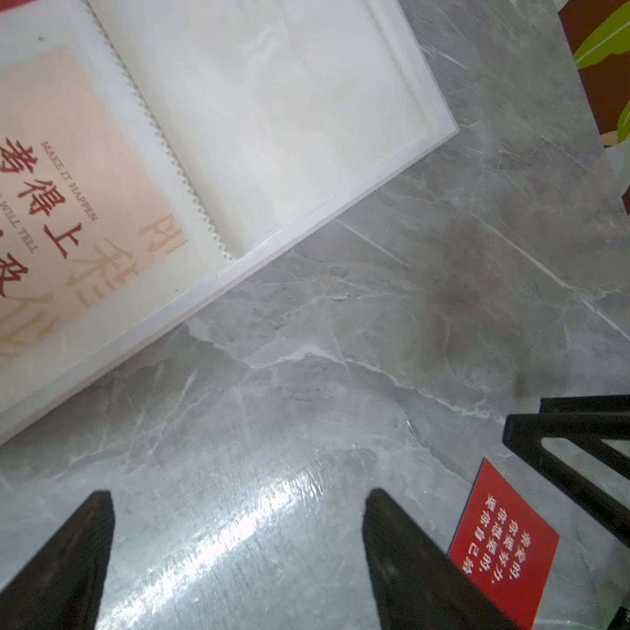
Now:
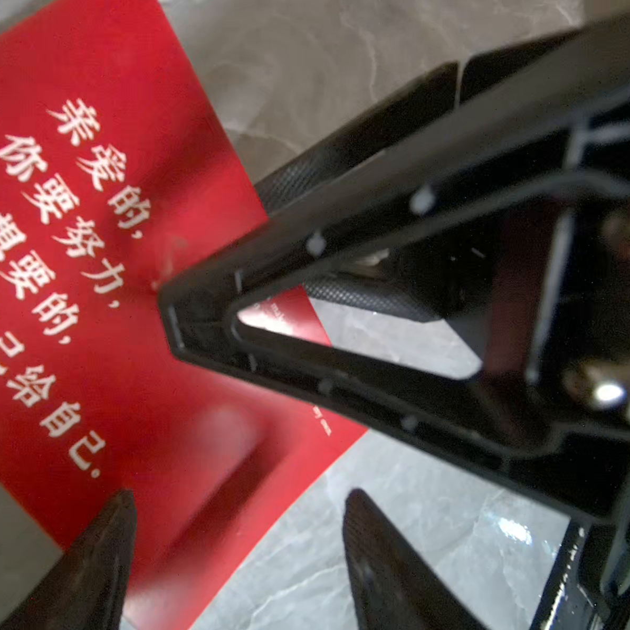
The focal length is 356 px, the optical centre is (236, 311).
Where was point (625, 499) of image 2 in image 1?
moved
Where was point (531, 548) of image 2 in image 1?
out of view
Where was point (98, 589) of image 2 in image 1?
on the gripper
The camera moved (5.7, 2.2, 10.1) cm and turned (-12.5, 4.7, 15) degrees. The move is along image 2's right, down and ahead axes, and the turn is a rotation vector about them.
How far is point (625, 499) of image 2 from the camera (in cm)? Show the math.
Same point in image 1: it moved, so can't triangulate
Depth by eye ≈ 5.3 cm
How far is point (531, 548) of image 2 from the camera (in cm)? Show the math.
Same point in image 1: out of view, so can't triangulate
Depth by eye ≈ 18.7 cm
